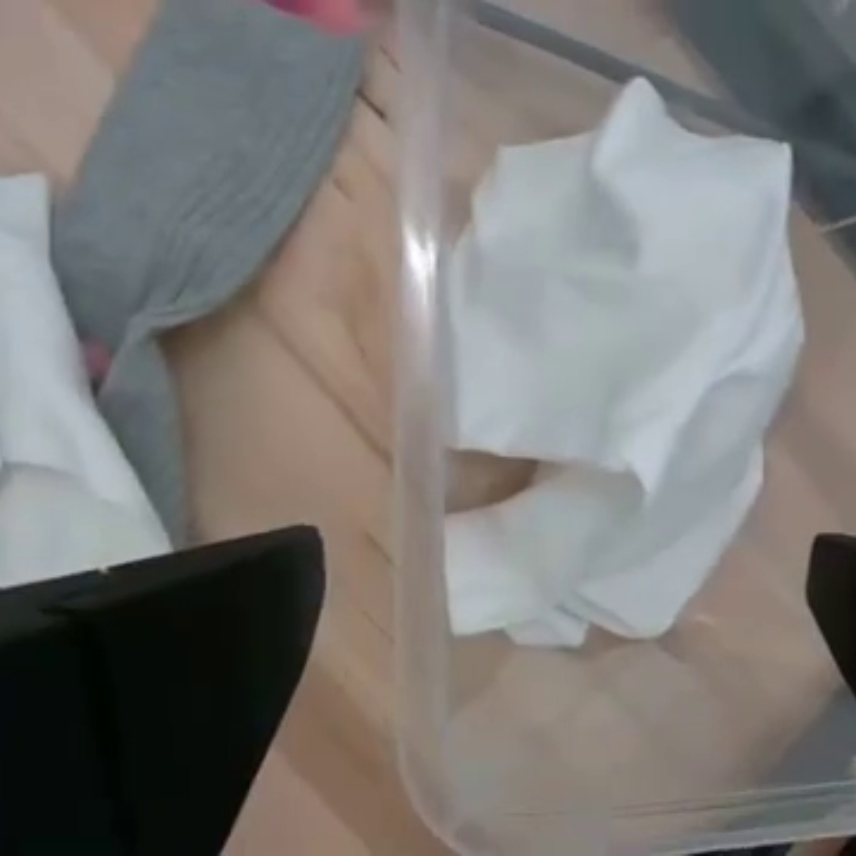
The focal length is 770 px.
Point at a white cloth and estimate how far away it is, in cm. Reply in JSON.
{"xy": [631, 357], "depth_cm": 26.6}
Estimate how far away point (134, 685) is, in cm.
6.7
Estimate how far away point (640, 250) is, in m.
0.264
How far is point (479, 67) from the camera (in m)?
0.349
